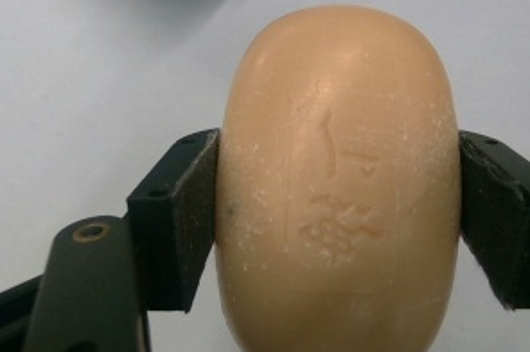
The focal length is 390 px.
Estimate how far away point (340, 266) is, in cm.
7.6
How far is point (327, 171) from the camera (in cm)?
7.7
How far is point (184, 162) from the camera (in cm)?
8.1
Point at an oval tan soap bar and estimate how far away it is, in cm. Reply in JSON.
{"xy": [338, 187], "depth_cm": 7.7}
